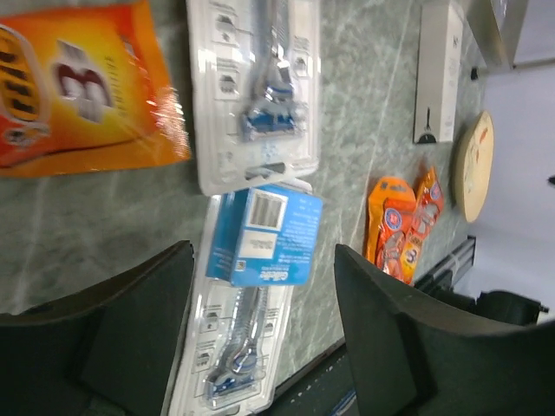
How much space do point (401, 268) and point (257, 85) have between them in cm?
33.1

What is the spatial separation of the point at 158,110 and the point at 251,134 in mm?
57

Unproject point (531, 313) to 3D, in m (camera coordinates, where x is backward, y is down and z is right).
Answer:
(-0.476, 0.146, 0.362)

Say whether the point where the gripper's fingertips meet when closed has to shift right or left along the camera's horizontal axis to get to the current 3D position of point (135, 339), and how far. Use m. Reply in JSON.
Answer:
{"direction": "left", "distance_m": 0.032}

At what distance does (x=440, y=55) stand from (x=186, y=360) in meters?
0.421

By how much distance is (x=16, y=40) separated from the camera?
0.370 feet

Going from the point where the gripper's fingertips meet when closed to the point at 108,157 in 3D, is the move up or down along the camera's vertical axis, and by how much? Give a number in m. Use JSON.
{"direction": "up", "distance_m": 0.040}

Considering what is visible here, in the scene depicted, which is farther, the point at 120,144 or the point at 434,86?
the point at 434,86

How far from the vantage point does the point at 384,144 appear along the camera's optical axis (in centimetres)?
38.6

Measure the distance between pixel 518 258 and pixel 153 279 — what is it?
851 mm

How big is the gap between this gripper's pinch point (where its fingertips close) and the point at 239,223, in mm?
70

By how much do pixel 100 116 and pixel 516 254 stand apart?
856 millimetres

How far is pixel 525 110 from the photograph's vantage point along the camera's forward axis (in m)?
0.677

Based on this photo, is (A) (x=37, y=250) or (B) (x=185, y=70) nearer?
(A) (x=37, y=250)

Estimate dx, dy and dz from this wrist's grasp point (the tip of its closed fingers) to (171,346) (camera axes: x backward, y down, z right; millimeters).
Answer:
(29, 31, -32)

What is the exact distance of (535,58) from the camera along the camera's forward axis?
65.1 cm

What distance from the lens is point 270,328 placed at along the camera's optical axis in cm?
28.2

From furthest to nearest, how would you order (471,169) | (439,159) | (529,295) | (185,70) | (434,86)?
(529,295) > (471,169) > (439,159) > (434,86) > (185,70)

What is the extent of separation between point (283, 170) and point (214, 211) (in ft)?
0.174

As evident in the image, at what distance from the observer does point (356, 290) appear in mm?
106

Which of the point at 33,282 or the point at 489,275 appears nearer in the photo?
the point at 33,282

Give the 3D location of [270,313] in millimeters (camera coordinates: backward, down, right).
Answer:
(-278, 84, -5)

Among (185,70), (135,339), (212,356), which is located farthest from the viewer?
(212,356)

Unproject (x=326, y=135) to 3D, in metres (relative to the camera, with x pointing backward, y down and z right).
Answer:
(-0.302, -0.066, 0.045)

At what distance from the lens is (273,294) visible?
27.7 centimetres

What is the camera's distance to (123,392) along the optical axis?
0.084m

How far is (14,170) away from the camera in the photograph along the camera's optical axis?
122 millimetres
